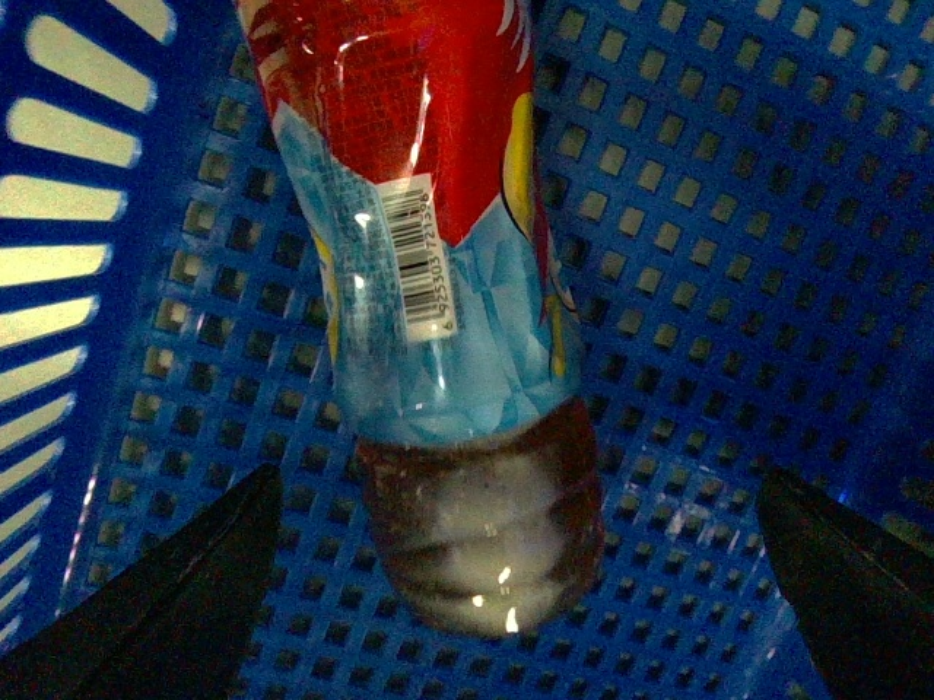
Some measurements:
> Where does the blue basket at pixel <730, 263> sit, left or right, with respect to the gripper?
Right
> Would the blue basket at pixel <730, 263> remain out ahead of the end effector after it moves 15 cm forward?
No
